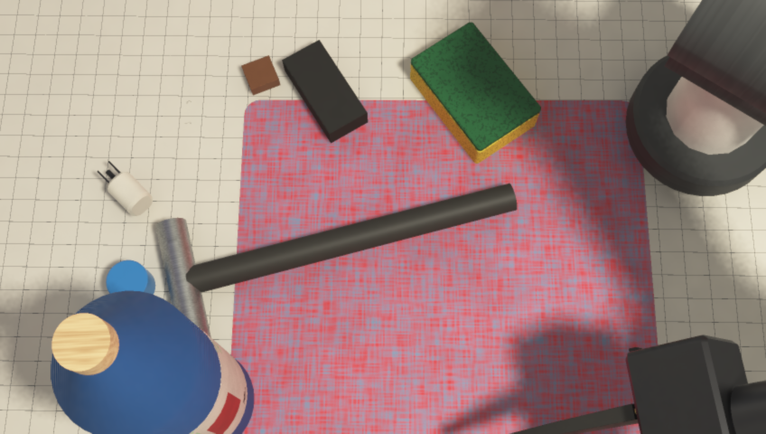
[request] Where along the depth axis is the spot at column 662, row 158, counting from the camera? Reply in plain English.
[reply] Estimated at 785 mm.
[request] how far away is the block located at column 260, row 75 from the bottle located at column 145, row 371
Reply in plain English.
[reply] Somewhere around 397 mm.
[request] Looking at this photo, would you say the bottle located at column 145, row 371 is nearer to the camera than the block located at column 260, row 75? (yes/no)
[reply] Yes.
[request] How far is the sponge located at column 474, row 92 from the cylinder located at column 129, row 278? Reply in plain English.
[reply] Around 338 mm, point to point.
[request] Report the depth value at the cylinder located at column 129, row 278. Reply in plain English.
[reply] It's about 766 mm away.
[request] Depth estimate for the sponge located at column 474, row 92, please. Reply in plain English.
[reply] 801 mm.
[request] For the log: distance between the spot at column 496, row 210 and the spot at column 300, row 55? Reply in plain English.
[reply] Somewhere around 228 mm.
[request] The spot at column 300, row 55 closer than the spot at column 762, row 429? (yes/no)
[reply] No.
